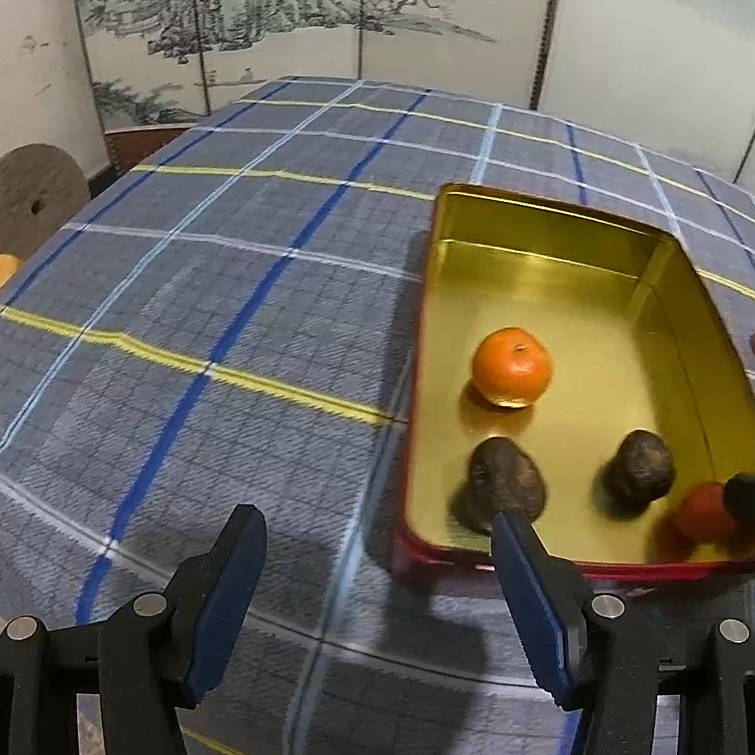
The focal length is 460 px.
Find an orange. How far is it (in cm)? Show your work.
Location: (509, 364)
Endpoints: (482, 340), (539, 397)
Apparent size = √((539 − 482)² + (397 − 340)²) = 81 px
Physical size ≈ 3.8 cm
Depth = focal length × physical size / apparent size = 460 × 3.8 / 81 = 21.6 cm
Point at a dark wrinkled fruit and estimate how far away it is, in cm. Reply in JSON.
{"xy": [643, 466], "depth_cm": 18.3}
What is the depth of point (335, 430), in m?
0.22
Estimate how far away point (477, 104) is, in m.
0.54
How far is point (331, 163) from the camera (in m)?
0.39
